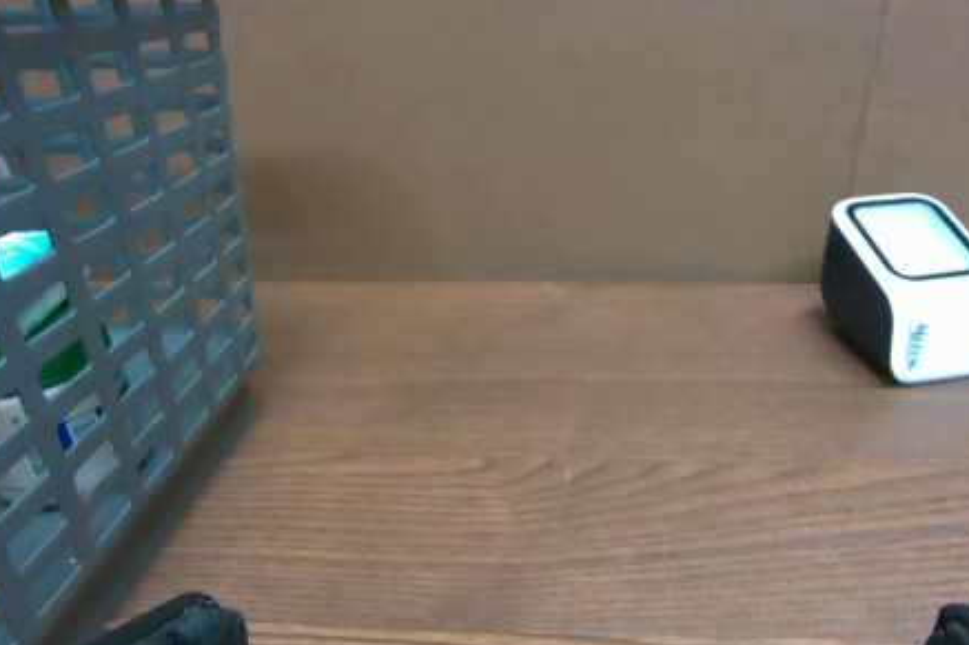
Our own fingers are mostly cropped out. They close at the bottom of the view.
How far ahead of your fingertips is the white scanner, counting only the way the gripper faces (centimetres)? Leave out the unit.
35.7
Left or right: where is the white scanner relative to the jaws?
right
